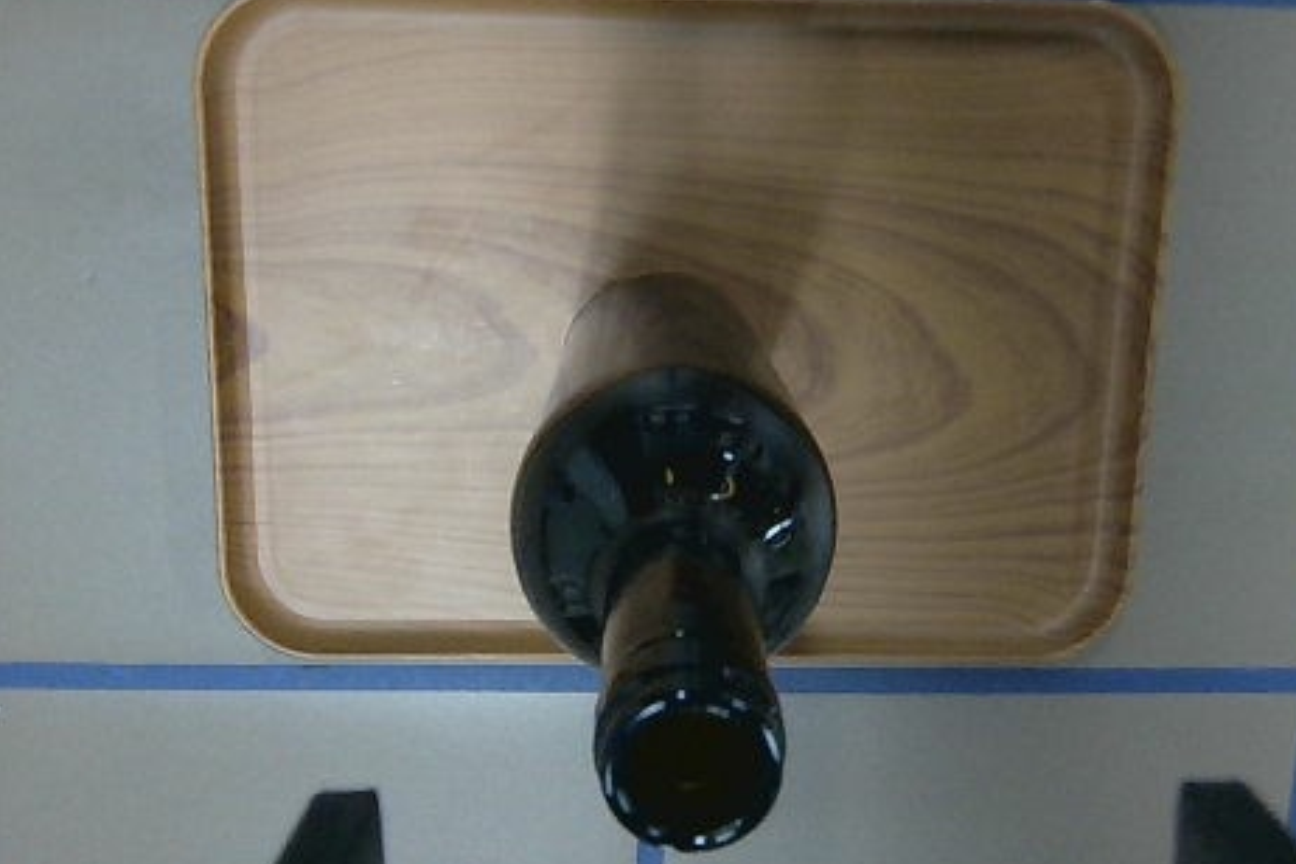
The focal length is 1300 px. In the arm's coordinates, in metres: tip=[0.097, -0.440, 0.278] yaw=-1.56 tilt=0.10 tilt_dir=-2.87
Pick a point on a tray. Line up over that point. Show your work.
Tray: at (921, 183)
Going straight down, the gripper lands at: (733, 616)
Gap right in the picture ≈ 0.078 m
Gap up in the picture ≈ 0.055 m
Picture right, in the arm's axes = (cos(yaw), sin(yaw)) = (cos(-1.56), sin(-1.56)) = (0.011, -1.000)
Picture up, in the arm's axes = (-sin(yaw), cos(yaw)) = (1.000, 0.011)
Move = gap right × picture right + gap up × picture up = 0.078 × (0.011, -1.000) + 0.055 × (1.000, 0.011) = (0.056, -0.077) m
Target = tip + move = (0.097, -0.440) + (0.056, -0.077) = (0.153, -0.517) m
Length of the move = √(0.056² + (-0.077)²) = 0.095 m
Lined up to begin with (within 0.02 m)? 0.095 ≥ 0.02, so no
